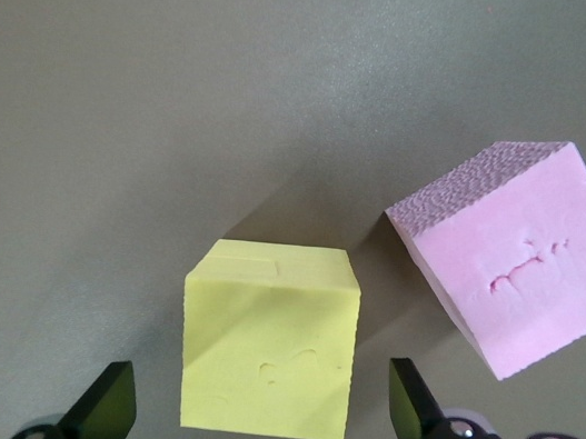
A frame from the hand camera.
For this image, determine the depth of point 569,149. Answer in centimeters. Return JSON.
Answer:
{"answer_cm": 13.7}
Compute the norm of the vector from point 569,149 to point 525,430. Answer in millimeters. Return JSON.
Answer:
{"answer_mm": 157}
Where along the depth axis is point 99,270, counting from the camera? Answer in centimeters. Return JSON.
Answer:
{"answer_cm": 21.5}
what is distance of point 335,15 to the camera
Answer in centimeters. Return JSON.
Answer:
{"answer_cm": 18.8}
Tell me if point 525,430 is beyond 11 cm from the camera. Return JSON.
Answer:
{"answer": true}
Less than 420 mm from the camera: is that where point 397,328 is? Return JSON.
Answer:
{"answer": true}
